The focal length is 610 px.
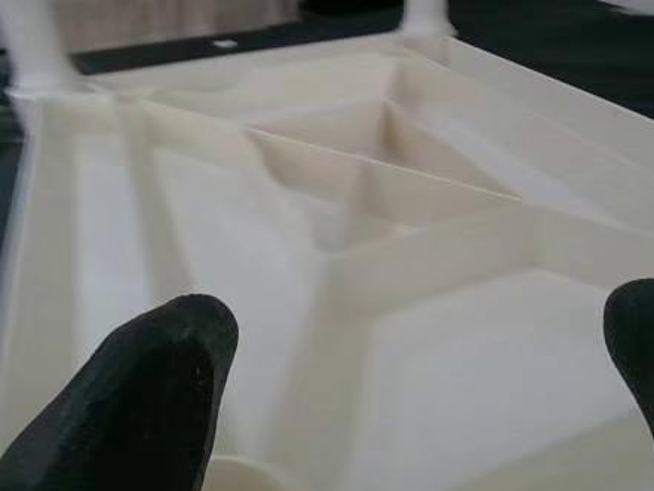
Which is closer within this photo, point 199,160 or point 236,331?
point 236,331

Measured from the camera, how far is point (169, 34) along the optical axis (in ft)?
3.782

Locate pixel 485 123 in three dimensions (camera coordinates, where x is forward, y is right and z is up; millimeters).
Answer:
(417, 113, 86)

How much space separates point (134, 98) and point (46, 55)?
7.1cm

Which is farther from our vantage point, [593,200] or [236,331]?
[593,200]

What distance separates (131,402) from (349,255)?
0.617ft

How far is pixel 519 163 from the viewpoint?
0.375 metres

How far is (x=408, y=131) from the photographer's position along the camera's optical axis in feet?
1.309

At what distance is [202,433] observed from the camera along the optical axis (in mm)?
89

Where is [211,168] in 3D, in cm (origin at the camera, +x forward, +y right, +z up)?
(38.7, -7.2, 4.9)

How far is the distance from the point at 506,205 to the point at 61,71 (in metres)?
0.368

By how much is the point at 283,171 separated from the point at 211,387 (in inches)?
10.99

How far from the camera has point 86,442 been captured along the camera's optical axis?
0.066m

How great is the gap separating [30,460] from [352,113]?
37.7 cm

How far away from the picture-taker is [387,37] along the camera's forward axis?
54.7 cm

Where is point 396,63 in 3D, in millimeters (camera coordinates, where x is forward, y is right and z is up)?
(508, 60, 156)

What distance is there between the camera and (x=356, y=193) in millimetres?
327

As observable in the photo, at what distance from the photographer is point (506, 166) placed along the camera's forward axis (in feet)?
1.221

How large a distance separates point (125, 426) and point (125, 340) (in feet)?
0.040

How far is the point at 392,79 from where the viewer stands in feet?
1.601
